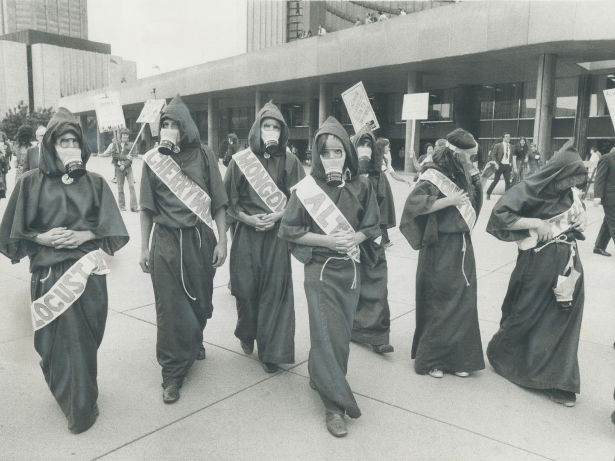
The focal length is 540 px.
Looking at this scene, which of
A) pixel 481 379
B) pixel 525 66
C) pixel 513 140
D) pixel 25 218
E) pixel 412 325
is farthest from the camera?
pixel 513 140

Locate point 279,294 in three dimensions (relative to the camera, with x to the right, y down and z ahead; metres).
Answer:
(-0.21, 0.49, 4.05)

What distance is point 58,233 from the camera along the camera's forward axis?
311cm

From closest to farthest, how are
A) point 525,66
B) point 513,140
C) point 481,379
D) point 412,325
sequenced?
point 481,379 → point 412,325 → point 525,66 → point 513,140

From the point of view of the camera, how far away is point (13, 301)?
5690 mm

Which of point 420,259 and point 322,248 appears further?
point 420,259

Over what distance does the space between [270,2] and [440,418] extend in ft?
120

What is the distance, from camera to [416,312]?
4145mm

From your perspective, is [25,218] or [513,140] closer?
[25,218]

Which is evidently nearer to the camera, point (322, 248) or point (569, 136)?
point (322, 248)

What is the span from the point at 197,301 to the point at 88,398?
0.97 meters

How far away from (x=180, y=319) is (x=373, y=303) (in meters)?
1.67

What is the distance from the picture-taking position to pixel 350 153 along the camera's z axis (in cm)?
337

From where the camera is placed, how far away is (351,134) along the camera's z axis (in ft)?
107

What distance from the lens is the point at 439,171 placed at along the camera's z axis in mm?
3998

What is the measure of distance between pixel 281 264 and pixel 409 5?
37.3m

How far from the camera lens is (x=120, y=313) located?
5.32 metres

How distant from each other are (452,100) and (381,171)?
93.9 ft

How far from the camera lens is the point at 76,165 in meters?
3.10

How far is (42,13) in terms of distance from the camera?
3.62m

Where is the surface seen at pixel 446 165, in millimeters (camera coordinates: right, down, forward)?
(1033, -485, 3989)

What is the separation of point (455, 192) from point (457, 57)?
1946cm

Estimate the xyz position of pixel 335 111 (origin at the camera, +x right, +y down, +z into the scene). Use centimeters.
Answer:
(186, -804, 3619)
